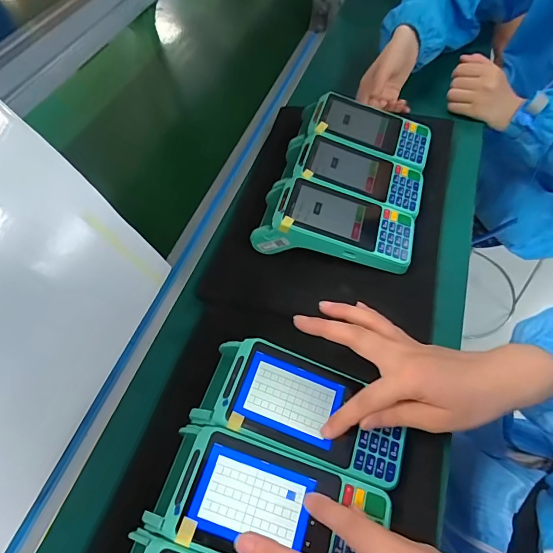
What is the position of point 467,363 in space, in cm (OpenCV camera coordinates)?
(14.1, 6.4, 29.9)

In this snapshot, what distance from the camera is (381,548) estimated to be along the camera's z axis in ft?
0.755

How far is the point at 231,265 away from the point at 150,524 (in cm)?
26.7

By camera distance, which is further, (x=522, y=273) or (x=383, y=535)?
(x=522, y=273)

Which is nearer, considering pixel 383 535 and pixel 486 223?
pixel 383 535

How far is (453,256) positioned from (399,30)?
33.5 centimetres

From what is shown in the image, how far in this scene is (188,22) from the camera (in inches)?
58.21

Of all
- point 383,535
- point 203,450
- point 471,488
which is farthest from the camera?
point 471,488

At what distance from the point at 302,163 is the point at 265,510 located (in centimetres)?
34.6

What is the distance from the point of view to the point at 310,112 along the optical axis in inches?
21.60

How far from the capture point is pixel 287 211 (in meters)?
0.424

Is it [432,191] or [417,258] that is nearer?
[417,258]

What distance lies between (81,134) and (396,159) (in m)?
1.005

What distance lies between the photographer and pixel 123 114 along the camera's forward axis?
116.6 centimetres

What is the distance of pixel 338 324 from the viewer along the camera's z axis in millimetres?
322

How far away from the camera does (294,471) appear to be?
29.6 cm

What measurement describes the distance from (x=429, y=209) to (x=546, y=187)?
0.343 m

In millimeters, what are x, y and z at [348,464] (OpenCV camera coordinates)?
(54, 142, 306)

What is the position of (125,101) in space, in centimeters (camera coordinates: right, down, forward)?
(-42.2, -48.7, 113.3)

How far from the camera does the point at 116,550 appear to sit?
37.0 centimetres

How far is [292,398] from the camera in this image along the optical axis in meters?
0.323

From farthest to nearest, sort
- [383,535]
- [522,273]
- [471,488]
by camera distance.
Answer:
1. [522,273]
2. [471,488]
3. [383,535]

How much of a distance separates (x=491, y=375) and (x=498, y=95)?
0.429 meters
